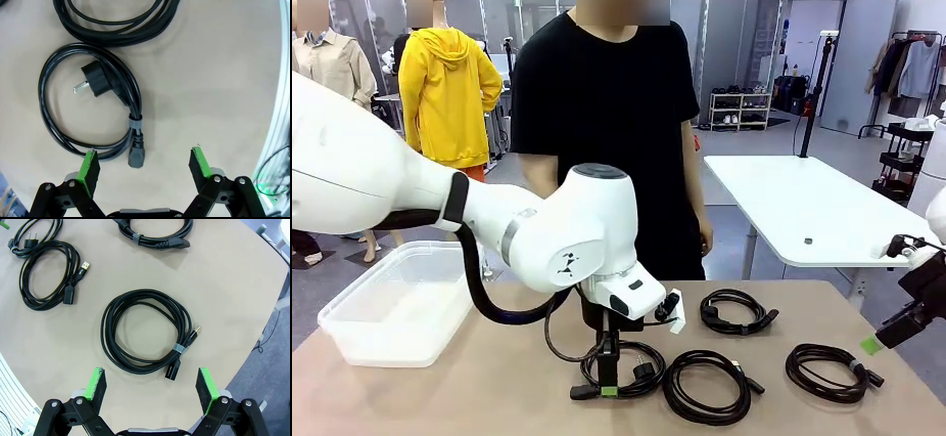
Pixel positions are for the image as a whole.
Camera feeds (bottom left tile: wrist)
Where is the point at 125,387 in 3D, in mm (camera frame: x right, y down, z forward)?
(-33, 93, 255)

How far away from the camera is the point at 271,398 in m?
1.023

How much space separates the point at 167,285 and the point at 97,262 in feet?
0.446

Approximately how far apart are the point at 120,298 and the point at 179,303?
95 mm

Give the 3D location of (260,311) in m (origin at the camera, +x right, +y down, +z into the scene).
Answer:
(0.215, -0.036, 0.251)

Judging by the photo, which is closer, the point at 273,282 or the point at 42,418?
the point at 42,418

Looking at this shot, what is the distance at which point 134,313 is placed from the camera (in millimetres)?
265

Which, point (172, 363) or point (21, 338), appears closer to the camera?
point (172, 363)

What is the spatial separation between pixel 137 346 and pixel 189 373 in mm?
95

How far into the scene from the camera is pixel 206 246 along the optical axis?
0.878 ft

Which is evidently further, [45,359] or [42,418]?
[45,359]

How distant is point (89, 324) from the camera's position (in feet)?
0.880

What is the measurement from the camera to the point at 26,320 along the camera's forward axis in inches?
10.99

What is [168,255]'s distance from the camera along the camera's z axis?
0.270 metres

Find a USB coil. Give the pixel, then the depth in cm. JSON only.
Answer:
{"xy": [108, 332], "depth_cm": 24.1}

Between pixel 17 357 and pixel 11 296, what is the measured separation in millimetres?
146

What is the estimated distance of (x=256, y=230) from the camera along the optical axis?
3.857ft

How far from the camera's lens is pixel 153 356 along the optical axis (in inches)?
10.11
